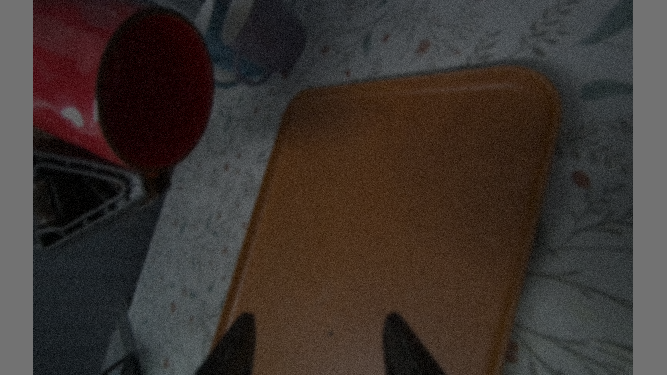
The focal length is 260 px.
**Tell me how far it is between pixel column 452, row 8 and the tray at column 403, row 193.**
Roughly 6.0 inches in a straight line.

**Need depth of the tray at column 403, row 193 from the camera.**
Somewhere near 8.2 inches.

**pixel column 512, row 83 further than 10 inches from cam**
No

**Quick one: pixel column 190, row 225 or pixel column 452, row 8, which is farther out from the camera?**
Pixel column 190, row 225 is deeper.

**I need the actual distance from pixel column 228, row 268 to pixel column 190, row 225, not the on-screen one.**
7.0 inches or so.

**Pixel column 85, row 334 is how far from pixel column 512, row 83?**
37.4 inches or so.

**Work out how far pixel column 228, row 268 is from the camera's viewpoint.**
I'd say 14.1 inches.

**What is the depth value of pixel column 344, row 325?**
8.4 inches.

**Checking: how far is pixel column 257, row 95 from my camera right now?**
Maybe 16.5 inches.

